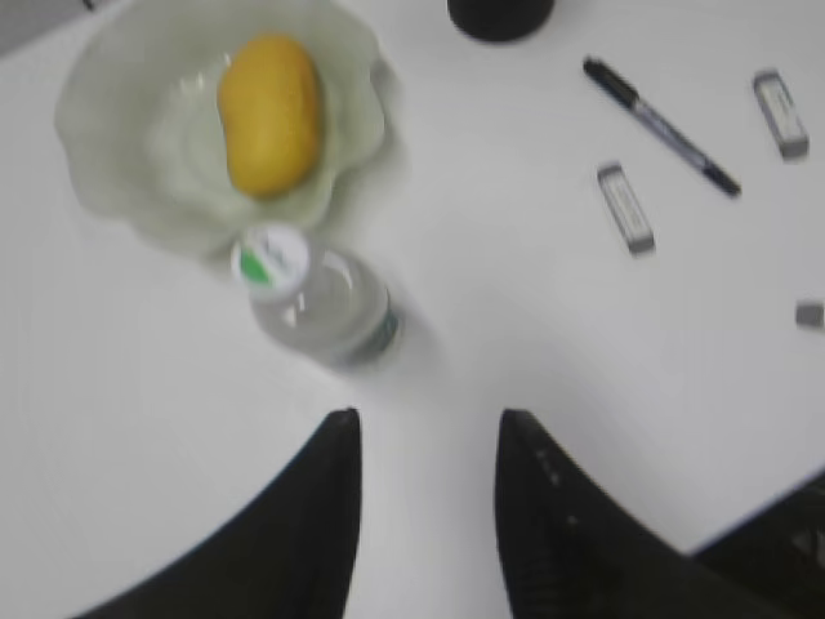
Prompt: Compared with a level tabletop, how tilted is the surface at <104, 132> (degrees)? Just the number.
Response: 56

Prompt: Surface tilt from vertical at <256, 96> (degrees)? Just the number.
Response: 82

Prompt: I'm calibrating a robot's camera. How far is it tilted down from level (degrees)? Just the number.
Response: 75

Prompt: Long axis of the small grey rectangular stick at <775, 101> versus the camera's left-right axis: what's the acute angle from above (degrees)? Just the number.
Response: 77

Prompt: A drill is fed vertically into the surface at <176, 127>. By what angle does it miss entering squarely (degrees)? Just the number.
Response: 9

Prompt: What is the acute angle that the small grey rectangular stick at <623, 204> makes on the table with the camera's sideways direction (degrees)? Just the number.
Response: 71

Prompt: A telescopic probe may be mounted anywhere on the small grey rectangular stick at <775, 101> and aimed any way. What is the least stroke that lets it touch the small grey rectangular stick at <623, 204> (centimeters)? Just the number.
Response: 9

